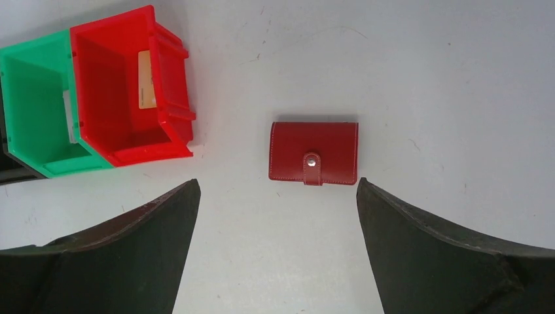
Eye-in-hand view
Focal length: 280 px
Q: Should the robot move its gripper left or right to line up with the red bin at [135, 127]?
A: left
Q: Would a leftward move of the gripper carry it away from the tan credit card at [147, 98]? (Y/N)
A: N
